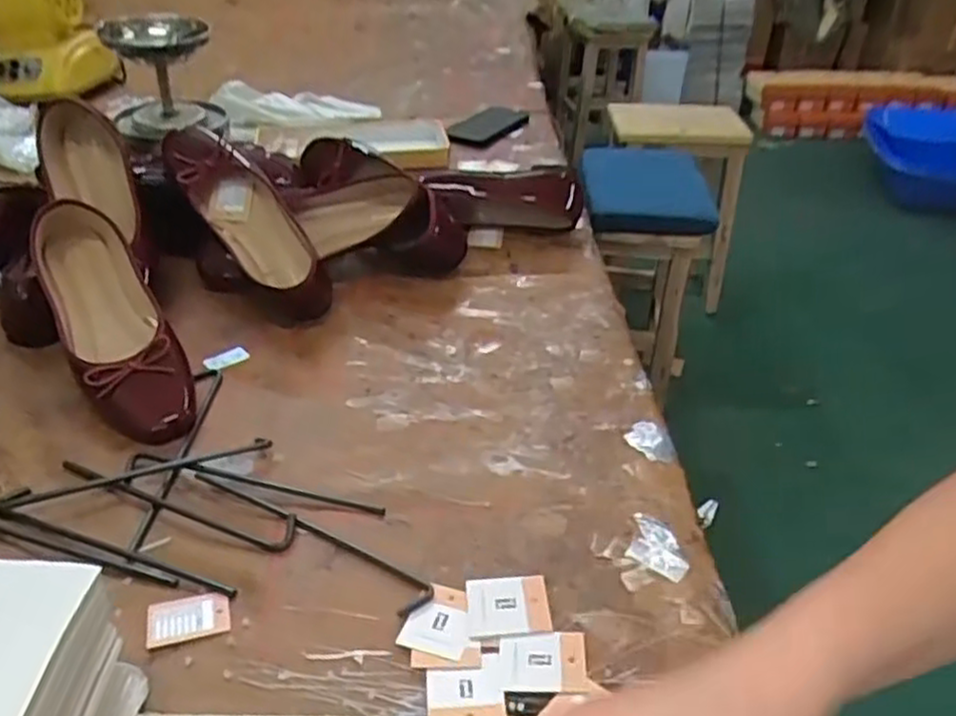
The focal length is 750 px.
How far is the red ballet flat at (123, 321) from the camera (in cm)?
67.1
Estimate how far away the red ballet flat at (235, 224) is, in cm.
80.2
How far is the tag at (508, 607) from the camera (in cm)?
48.3
